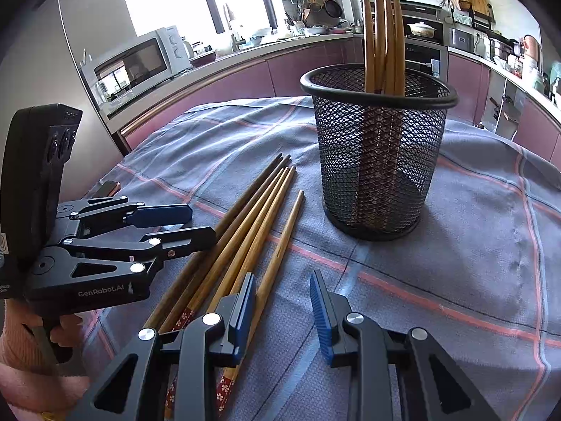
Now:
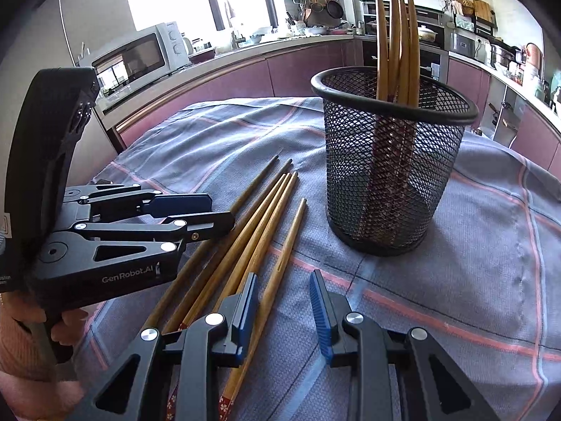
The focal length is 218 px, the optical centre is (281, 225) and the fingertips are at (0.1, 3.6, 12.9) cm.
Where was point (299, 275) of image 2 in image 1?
[296, 260]
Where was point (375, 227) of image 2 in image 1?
[366, 212]
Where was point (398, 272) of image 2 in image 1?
[391, 257]
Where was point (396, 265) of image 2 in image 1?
[389, 250]
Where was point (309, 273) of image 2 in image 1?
[306, 259]
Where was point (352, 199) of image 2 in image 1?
[347, 190]
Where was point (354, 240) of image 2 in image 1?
[348, 226]
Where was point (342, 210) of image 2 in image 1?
[337, 200]
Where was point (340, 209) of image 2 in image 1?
[335, 199]
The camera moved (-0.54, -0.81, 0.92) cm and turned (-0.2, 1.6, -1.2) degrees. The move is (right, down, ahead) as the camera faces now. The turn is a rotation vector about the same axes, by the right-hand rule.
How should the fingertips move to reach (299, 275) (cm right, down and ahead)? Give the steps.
Match in image 1: (296, 260)
Lens distortion: small
Corrected for the turn = (296, 260) rotated by (0.2, -1.6, 1.2) degrees = (289, 259)
Shift in y = 259 - 275 = -16 px
Pixels from centre = 259 - 225 = 34 px
Depth = (focal length × move down - pixels from centre × move ahead) / shift = (218 × (-0.81) - 34 × 0.92) / (-16) = (-176.58 - 31.28) / (-16) = -207.86 / (-16) = 13.0 cm
Right of the camera = (x - centre x) × depth / focal length = (299 - 281) × 13.0 / 218 = 1.1 cm
Down from the camera = (y - centre y) × depth / focal length = (275 - 225) × 13.0 / 218 = 3.0 cm
Offset = (right, down, depth) - fingertips = (1.1, 3.0, 13.0) - (0.1, 3.6, 12.9) = (1.0, -0.6, 0.1) cm
Between the fingers? yes
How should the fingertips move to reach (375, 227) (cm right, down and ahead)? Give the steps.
Match in image 1: (366, 212)
Lens distortion: small
Corrected for the turn = (366, 212) rotated by (0.2, -1.6, 1.2) degrees = (359, 213)
Shift in x = 359 - 375 = -16 px
Pixels from centre = 359 - 281 = 78 px
Depth = (focal length × move right - pixels from centre × move ahead) / shift = (218 × (-0.54) - 78 × 0.92) / (-16) = (-117.72 - 71.76) / (-16) = -189.48 / (-16) = 11.8 cm
Right of the camera ≈ 5.5 cm
Down from the camera ≈ 0.1 cm
Offset = (right, down, depth) - fingertips = (5.5, 0.1, 11.8) - (0.1, 3.6, 12.9) = (5.4, -3.5, -1.1) cm
Between the fingers? no
